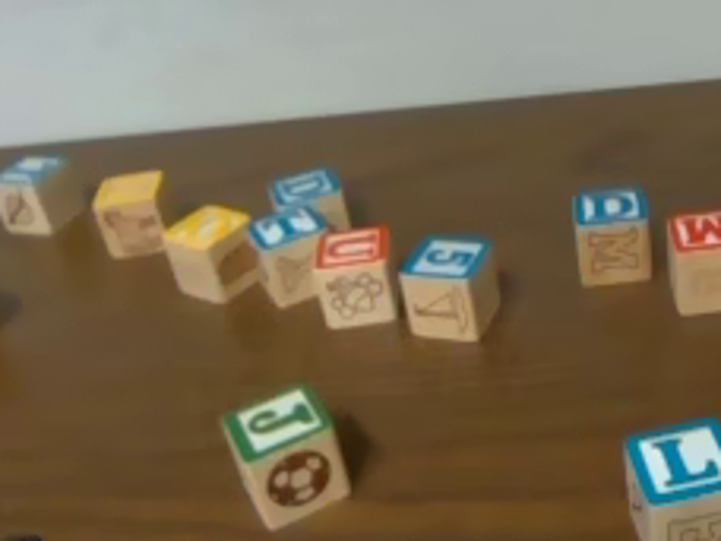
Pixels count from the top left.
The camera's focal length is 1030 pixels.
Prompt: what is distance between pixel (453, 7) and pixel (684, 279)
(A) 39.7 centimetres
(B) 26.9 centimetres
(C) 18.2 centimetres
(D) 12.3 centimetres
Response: (B) 26.9 centimetres

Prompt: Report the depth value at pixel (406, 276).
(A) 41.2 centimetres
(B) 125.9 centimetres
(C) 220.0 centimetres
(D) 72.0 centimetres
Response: (A) 41.2 centimetres

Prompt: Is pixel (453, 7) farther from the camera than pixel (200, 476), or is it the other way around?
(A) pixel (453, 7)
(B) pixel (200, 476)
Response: (A) pixel (453, 7)

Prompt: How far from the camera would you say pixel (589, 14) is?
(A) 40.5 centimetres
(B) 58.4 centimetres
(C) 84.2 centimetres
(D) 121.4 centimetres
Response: (B) 58.4 centimetres

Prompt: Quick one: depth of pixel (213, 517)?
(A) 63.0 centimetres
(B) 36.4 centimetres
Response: (B) 36.4 centimetres

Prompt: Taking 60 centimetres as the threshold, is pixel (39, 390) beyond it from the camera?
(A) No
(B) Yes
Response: (A) No

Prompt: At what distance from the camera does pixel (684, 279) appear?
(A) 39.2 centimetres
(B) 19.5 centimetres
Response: (A) 39.2 centimetres

